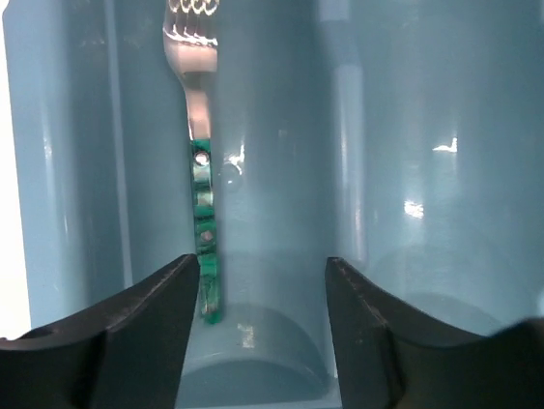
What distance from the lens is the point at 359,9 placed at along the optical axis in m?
0.218

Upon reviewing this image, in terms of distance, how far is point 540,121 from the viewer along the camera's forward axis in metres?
0.198

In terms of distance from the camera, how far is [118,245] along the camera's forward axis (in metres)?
0.189

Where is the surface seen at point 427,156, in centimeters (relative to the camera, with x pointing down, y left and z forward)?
(-3.0, -9.7, 23.6)

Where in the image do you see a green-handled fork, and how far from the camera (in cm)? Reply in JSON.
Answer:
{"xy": [201, 205], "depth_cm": 22.2}

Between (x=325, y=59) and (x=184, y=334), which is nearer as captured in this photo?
(x=184, y=334)

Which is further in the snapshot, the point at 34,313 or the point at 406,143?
the point at 406,143

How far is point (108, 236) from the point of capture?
18.0 cm

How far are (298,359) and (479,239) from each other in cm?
13.6

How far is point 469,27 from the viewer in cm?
22.7

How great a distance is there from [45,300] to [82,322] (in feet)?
0.285

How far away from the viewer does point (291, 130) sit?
22.6 centimetres

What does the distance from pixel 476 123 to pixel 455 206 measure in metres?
0.053

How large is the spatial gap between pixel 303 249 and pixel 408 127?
0.099 meters

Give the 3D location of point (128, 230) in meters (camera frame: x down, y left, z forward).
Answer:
(0.014, 0.075, 0.199)

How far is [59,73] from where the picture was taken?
15.1 centimetres

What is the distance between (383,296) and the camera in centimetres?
9.7

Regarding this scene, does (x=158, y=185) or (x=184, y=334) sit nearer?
(x=184, y=334)
